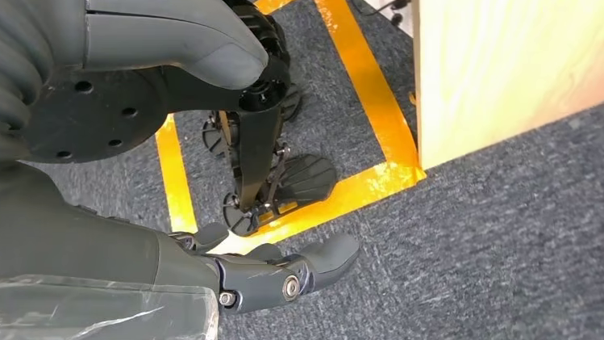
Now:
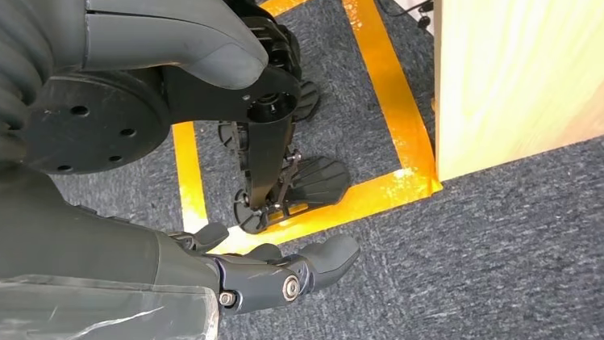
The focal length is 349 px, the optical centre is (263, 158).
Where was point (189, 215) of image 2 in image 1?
[177, 223]
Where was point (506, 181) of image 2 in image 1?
[485, 165]
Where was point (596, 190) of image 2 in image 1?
[568, 167]
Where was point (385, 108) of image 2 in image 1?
[366, 104]
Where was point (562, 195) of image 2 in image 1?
[538, 174]
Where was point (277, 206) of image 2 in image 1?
[267, 205]
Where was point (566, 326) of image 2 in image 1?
[553, 298]
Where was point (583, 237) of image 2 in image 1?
[560, 212]
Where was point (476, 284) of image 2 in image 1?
[466, 266]
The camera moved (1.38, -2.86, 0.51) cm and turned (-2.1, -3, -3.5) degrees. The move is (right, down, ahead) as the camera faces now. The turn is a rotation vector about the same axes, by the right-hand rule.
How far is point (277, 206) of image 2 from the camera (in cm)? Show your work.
Match in image 1: (267, 205)
Lens distortion: small
Corrected for the turn = (267, 205) rotated by (2.1, 3, 3.5) degrees = (283, 193)
Disparity in y = 193 - 206 = -13 px
Pixels from centre = 193 - 158 = 35 px
Depth = (focal length * move down - pixels from centre * move ahead) / disparity = (349 * (-2.86) - 35 * 0.51) / (-13) = (-998.14 - 17.85) / (-13) = -1015.99 / (-13) = 78.2 cm
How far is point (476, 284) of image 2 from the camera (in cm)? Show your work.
Match in image 1: (466, 266)
Lens distortion: small
Corrected for the turn = (466, 266) rotated by (2.1, 3, 3.5) degrees = (482, 268)
Disparity in y = 268 - 284 = -16 px
Pixels from centre = 268 - 158 = 110 px
Depth = (focal length * move down - pixels from centre * move ahead) / disparity = (349 * (-2.86) - 110 * 0.51) / (-16) = (-998.14 - 56.1) / (-16) = -1054.24 / (-16) = 65.9 cm
